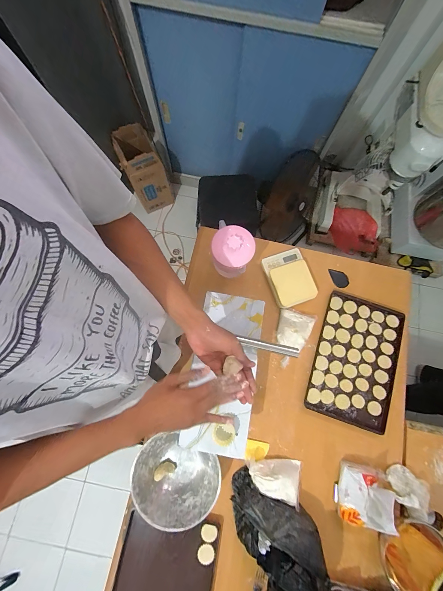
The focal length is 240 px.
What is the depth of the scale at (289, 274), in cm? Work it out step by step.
Edge pixels: (278, 253), (299, 304)
True size ~ 18.0 cm
Apparent size = sqrt((299 - 278)**2 + (304 - 253)**2) = 55 px
Depth = focal length * true size / apparent size = 240 * 18.0 / 55 = 78.5 cm
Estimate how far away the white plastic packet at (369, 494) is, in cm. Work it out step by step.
Edge pixels: (341, 462), (396, 535)
True size ~ 23.1 cm
Apparent size = sqrt((396 - 341)**2 + (535 - 462)**2) = 91 px
Depth = focal length * true size / apparent size = 240 * 23.1 / 91 = 60.9 cm
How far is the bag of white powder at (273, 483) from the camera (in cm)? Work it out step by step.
Edge pixels: (246, 465), (301, 465)
True size ~ 14.7 cm
Apparent size = 301 - 246 = 55 px
Depth = focal length * true size / apparent size = 240 * 14.7 / 55 = 64.1 cm
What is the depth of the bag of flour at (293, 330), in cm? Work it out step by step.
Edge pixels: (298, 312), (287, 346)
True size ~ 11.0 cm
Apparent size = sqrt((298 - 287)**2 + (346 - 312)**2) = 36 px
Depth = focal length * true size / apparent size = 240 * 11.0 / 36 = 73.3 cm
